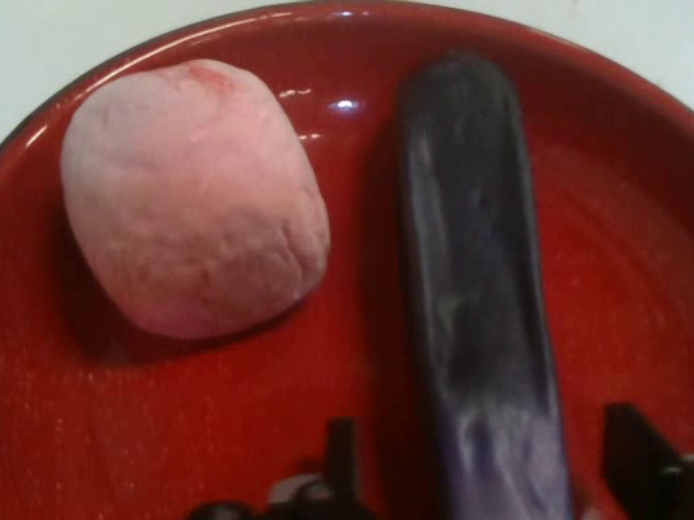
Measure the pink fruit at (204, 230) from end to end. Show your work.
True size ≈ 7.3 cm
Opposite edges: (141, 72), (244, 330)
Apparent size = sqrt((244 - 141)^2 + (330 - 72)^2) = 278 px
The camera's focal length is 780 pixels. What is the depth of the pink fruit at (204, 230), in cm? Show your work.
Distance = focal length * true size / apparent size = 780 * 7.3 / 278 = 20.5 cm
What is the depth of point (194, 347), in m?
0.23
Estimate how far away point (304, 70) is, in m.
0.27
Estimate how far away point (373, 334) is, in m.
0.23
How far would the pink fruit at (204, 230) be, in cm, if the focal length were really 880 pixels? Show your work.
Distance = focal length * true size / apparent size = 880 * 7.3 / 278 = 23.1 cm
